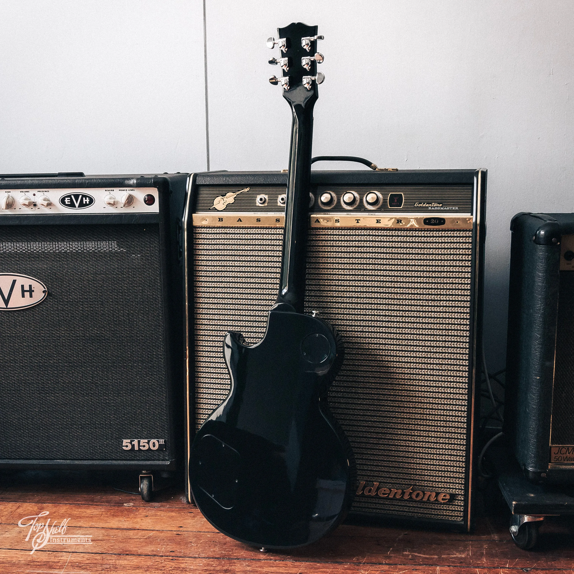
The physical length of the gold trim strip at pixel (186, 329) comes to roughly 0.7 metres.
The estimated length of the guitar neck at pixel (299, 152) is 0.6 metres.
Setting the black electric guitar against the evh logo badge at pixel (76, 201), the bigger one is the black electric guitar.
